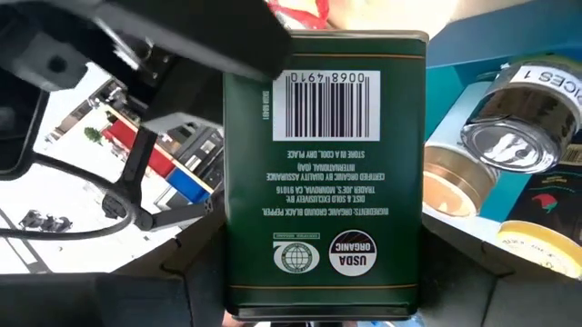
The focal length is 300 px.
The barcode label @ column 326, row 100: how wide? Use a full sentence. Side to side, the width of the barcode label @ column 326, row 100 is about 18 millimetres.
